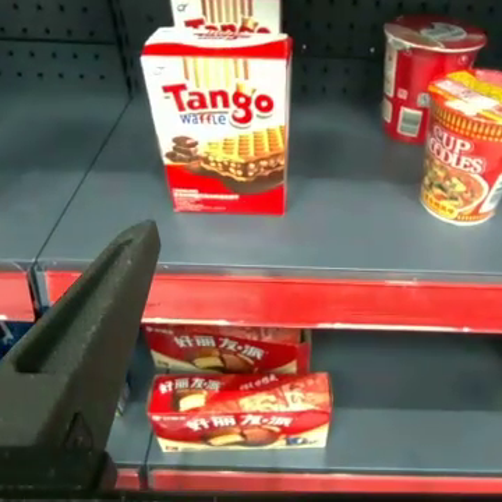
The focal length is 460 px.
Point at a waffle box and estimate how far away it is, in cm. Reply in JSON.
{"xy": [218, 71], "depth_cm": 31.8}
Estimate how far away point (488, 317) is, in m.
0.363
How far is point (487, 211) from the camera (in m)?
0.390
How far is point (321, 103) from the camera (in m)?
0.556
